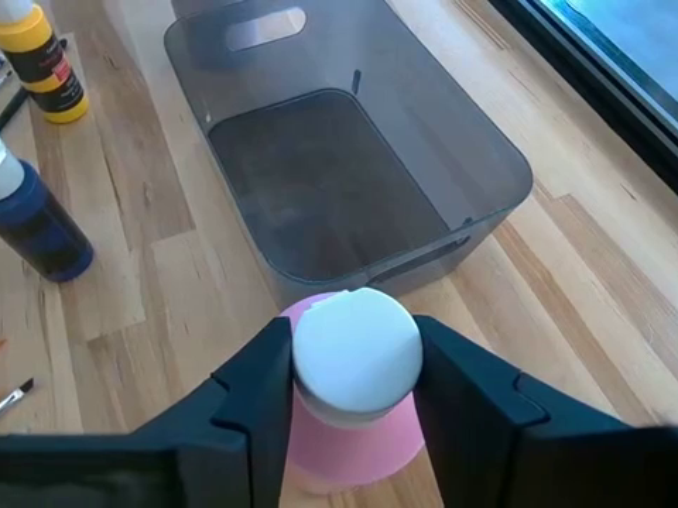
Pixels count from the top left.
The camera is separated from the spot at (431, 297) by 28 cm.
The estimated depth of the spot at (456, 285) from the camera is 29 cm.
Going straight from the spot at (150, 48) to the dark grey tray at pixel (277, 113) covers 13 cm.
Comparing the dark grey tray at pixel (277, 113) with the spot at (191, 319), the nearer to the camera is the spot at (191, 319).
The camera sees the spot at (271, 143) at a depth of 33 cm.
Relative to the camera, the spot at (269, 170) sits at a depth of 32 cm.
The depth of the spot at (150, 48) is 37 cm.
